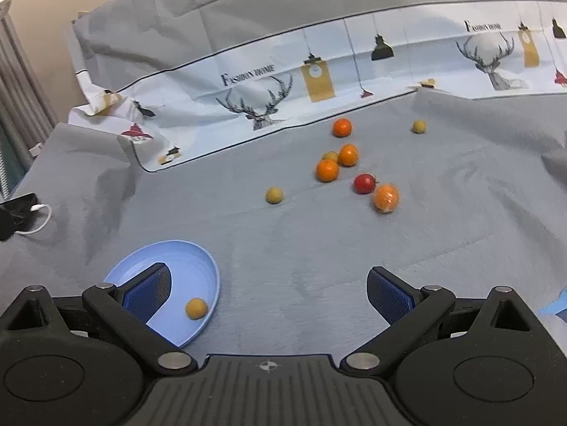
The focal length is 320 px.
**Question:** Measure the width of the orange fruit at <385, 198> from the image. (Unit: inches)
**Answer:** Just about 1.6 in.

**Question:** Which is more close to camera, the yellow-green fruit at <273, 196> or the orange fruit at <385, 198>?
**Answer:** I'd say the orange fruit.

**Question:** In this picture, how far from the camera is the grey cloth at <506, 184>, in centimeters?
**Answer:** Its depth is about 41.0 cm.

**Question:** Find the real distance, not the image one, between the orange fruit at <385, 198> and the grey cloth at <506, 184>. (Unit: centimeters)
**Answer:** Looks like 21.5 cm.

